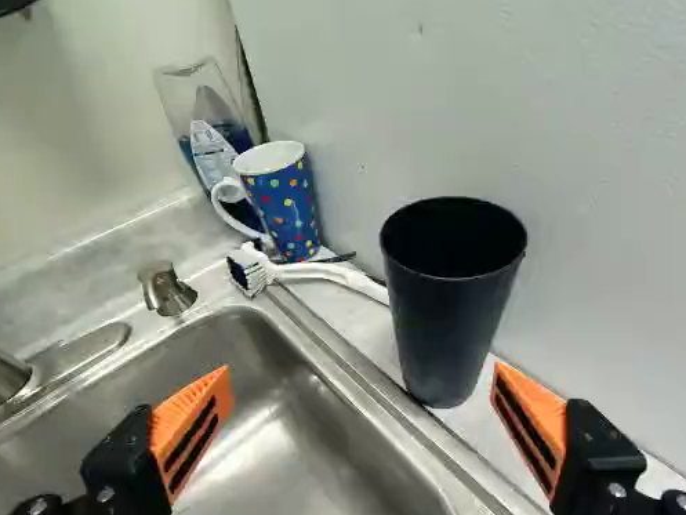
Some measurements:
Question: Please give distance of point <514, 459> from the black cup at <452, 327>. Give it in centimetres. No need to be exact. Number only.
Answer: 14

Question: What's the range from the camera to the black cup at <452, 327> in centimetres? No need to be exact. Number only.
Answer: 20

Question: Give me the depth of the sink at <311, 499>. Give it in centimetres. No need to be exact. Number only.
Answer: 41

